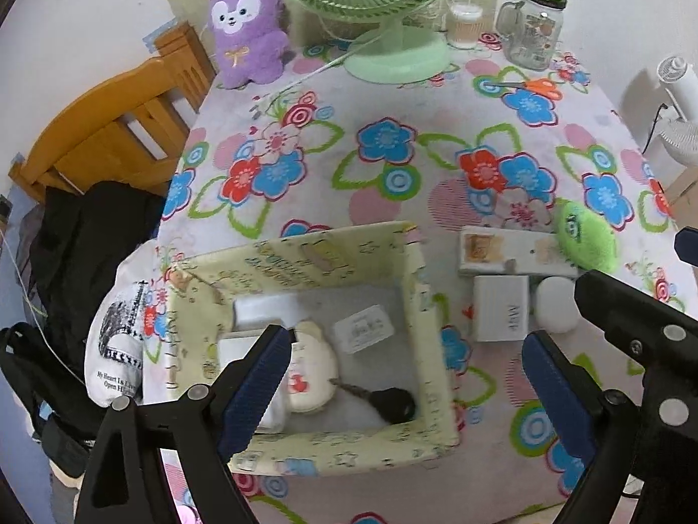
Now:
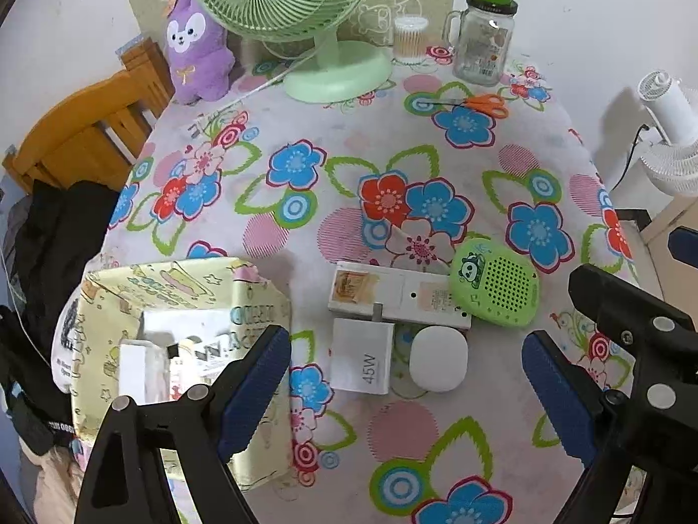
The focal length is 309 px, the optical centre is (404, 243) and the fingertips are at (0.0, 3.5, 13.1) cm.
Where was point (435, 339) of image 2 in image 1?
[555, 288]
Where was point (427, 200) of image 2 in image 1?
[518, 172]
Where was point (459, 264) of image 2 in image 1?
[563, 223]
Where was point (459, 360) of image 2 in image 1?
[574, 304]
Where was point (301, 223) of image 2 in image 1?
[409, 195]
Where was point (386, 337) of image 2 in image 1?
[523, 287]
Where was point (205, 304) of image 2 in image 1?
[335, 280]
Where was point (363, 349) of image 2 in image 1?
[506, 300]
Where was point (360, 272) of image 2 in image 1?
[486, 234]
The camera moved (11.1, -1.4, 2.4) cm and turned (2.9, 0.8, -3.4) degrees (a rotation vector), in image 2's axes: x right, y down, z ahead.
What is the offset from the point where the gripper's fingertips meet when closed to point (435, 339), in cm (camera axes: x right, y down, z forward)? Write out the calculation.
In image 1: (555, 288)
Lens distortion: too large to triangulate
Depth ≈ 24.1 cm
Right of the camera ≈ 2.5 cm
Down from the camera ≈ 7.8 cm
From the fingertips = (right, down, depth) - fingertips = (2.5, 7.8, 24.1) - (0.0, 3.5, 13.1) = (2.5, 4.3, 11.0) cm
If I closed now, would that point be between the fingertips? no
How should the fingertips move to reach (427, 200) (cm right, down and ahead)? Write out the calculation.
In image 1: (518, 172)
Lens distortion: too large to triangulate
Depth ≈ 32.2 cm
Right of the camera = (x - centre x) * depth / focal length = (427 - 404) * 32.2 / 309 = 2.4 cm
Down from the camera = (y - centre y) * depth / focal length = (200 - 243) * 32.2 / 309 = -4.5 cm
From the fingertips = (right, down, depth) - fingertips = (2.4, -4.5, 32.2) - (0.0, 3.5, 13.1) = (2.4, -8.0, 19.1) cm
If I closed now, would that point be between the fingertips? no
